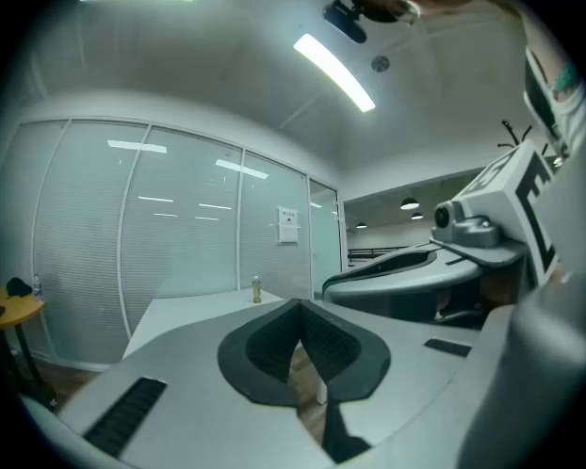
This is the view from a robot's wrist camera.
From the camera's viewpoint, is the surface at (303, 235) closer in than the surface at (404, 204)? yes
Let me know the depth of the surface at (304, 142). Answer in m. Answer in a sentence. The surface at (304, 142) sits about 2.33 metres away.
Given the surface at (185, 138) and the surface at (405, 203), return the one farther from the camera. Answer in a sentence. I think the surface at (405, 203).
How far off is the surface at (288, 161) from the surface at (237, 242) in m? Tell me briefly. Looks like 1.43 metres.
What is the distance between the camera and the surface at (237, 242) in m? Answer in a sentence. I'd say 1.42 metres.
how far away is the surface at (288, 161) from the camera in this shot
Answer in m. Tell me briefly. Approximately 2.02 metres.
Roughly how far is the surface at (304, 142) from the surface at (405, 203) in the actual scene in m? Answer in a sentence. It comes to 2.97 metres.
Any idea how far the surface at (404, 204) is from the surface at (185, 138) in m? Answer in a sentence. It comes to 4.54 metres.
